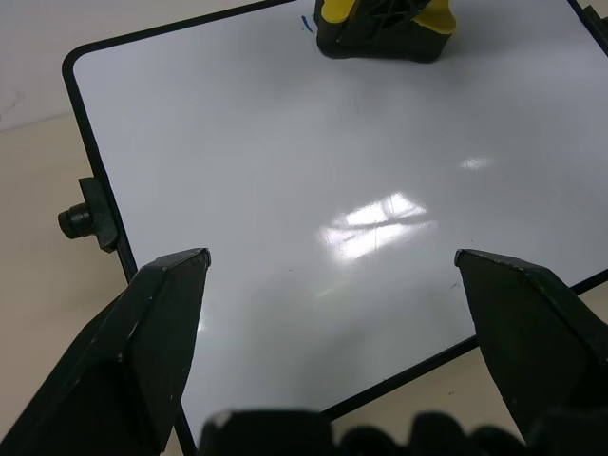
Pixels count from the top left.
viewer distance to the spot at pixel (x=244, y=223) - 164 mm.
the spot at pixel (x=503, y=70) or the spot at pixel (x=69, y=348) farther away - The spot at pixel (x=503, y=70).
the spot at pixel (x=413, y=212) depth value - 172 mm.
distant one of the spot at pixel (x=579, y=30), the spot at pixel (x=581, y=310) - The spot at pixel (x=579, y=30).
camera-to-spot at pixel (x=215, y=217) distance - 164 mm.
